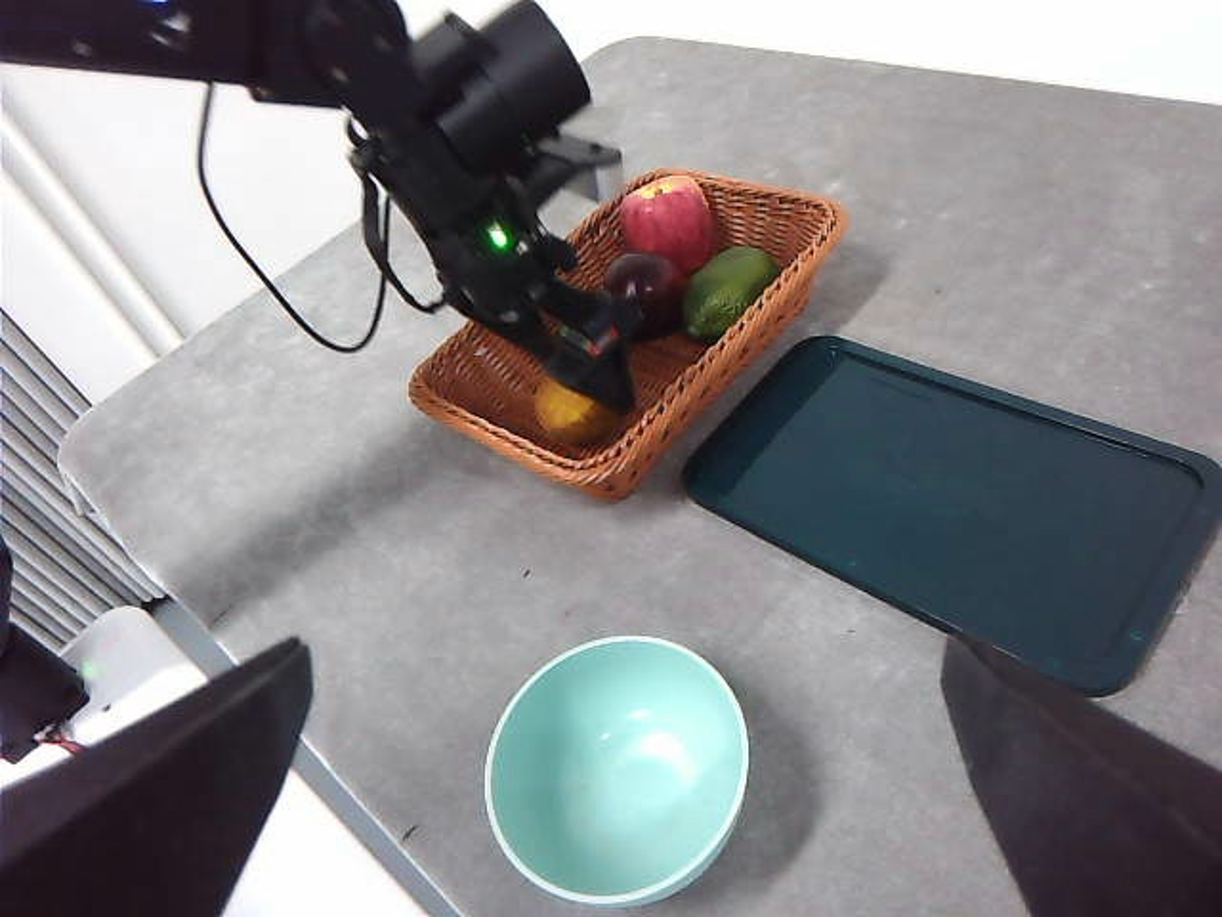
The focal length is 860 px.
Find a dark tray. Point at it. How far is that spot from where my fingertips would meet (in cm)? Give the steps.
Where the fingertips would meet: pixel (633, 663), depth: about 12.3 cm
Dark tray: pixel (1037, 530), depth: about 46.3 cm
Forward = object depth - fingertip depth = 46.3 - 12.3 = 34.0 cm
Right of the fingertips: about 21.9 cm
Down from the fingertips: about 1.0 cm
Straight-line distance = sqrt(forward^2 + right^2 + down^2) = sqrt(34.0^2 + 21.9^2 + 1.0^2) = 40.5 cm
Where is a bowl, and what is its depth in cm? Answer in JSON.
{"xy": [617, 753], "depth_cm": 42.6}
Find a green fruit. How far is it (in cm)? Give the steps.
Pixel: (736, 276)
Opposite edges: (686, 326), (762, 250)
Apparent span = sqrt((762 - 686)^2 + (326 - 250)^2) = 107 px
Actual span: about 7.3 cm
Distance = focal length * actual span / apparent span = 860 * 7.3 / 107 = 58.7 cm
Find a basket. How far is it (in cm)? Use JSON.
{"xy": [478, 383], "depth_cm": 61.7}
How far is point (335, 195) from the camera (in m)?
1.541
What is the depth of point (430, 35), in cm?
40.9
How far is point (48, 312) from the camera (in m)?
1.318
